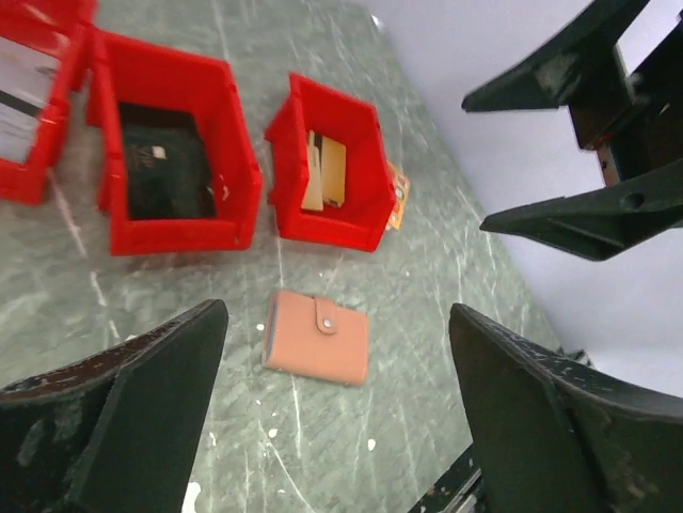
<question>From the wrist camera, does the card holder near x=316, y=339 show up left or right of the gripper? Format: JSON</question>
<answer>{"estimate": "left"}</answer>
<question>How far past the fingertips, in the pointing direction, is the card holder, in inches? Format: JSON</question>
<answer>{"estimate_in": 4.7}</answer>
